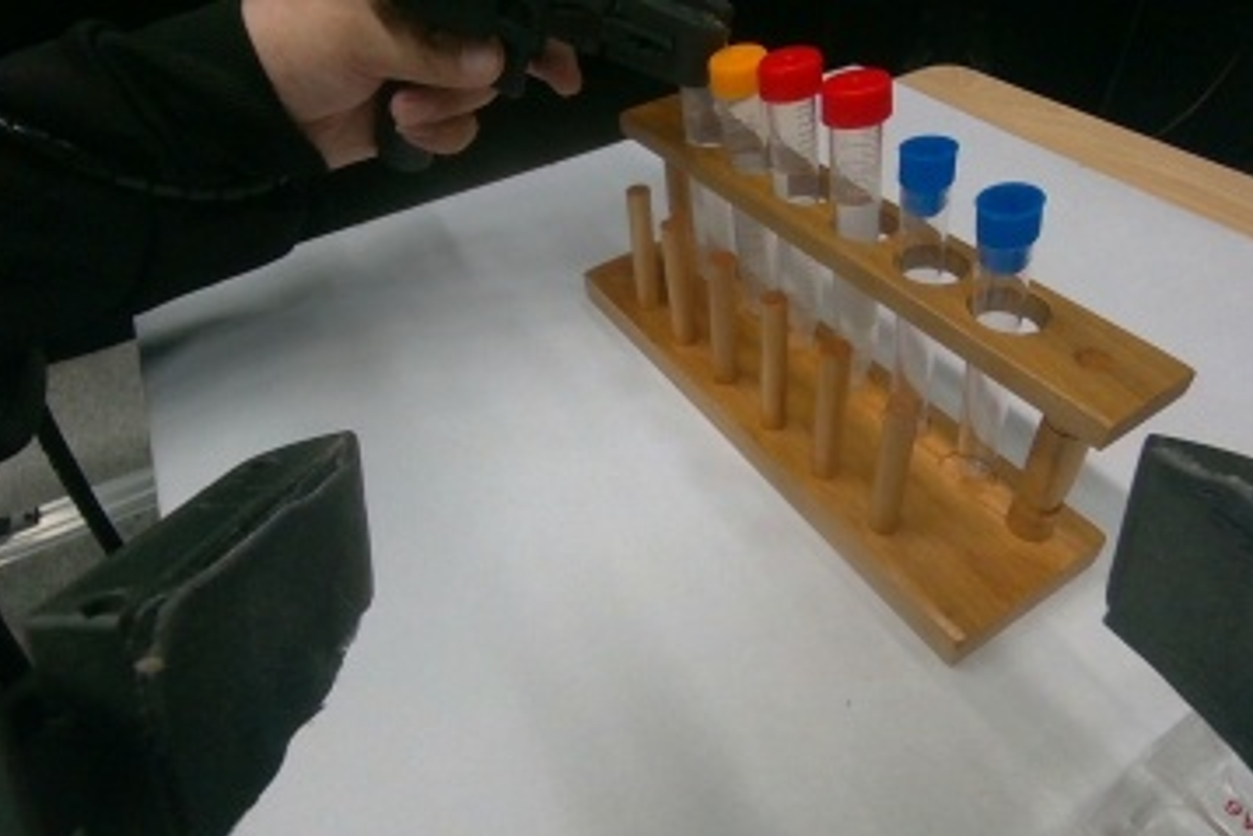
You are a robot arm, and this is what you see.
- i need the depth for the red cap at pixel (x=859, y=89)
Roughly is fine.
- about 22 centimetres
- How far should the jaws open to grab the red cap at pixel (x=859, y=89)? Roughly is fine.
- about 2 centimetres
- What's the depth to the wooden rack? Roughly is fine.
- about 25 centimetres
